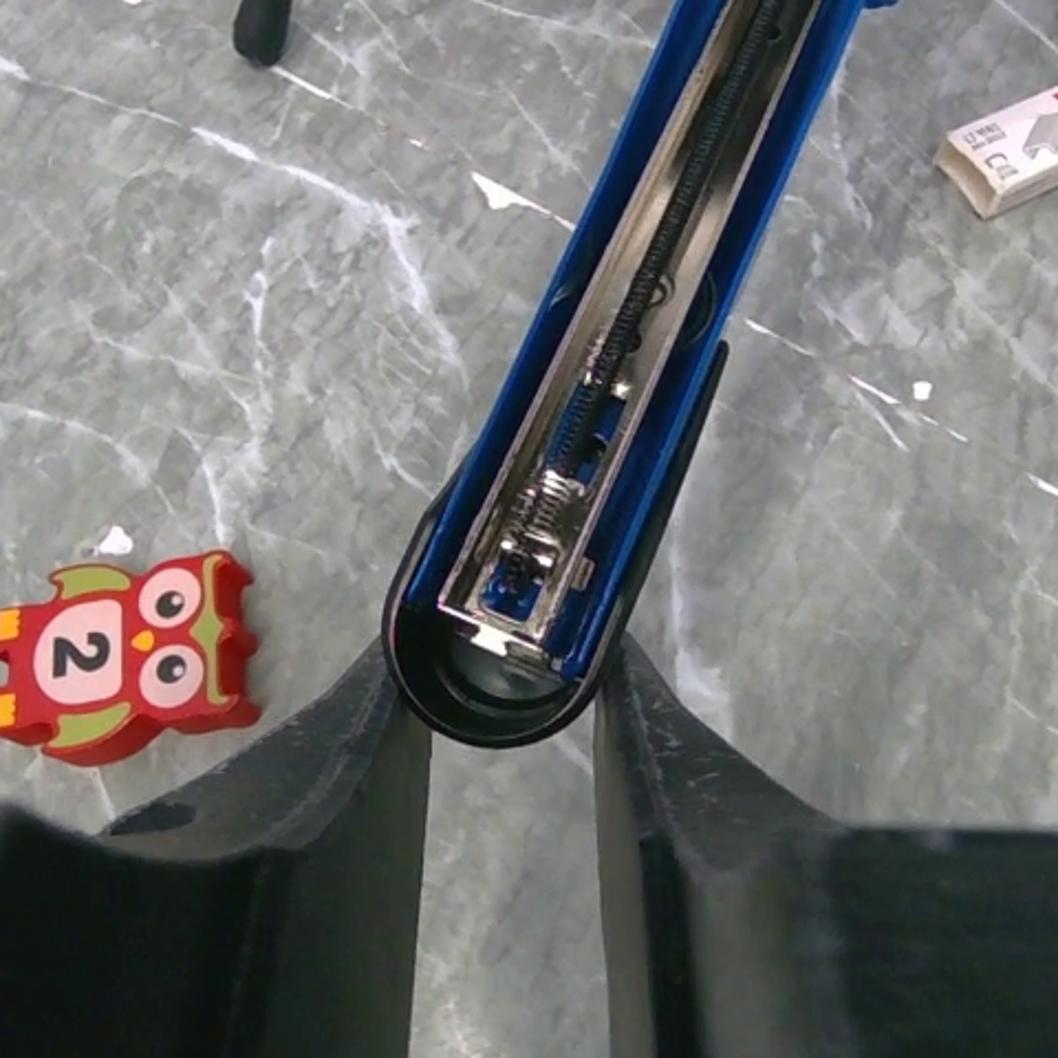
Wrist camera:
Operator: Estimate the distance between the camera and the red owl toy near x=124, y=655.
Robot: Approx. 0.263 m
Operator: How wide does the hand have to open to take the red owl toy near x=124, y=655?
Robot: Approx. 0.068 m
